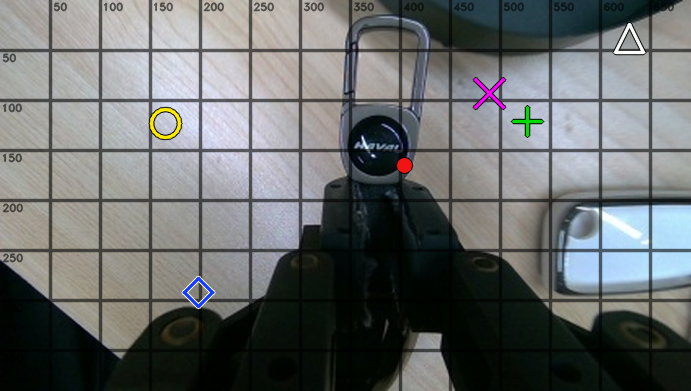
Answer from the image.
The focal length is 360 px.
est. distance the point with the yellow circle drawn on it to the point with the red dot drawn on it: 4.4 in.
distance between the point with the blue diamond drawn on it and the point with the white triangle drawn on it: 8.1 in.
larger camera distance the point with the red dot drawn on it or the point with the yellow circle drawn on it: The point with the yellow circle drawn on it.
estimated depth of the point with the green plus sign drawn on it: 5.6 in.
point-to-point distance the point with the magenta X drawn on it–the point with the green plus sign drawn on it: 0.7 in.
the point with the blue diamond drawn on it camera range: 6.3 in.
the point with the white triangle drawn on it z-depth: 5.3 in.
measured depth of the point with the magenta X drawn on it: 5.5 in.
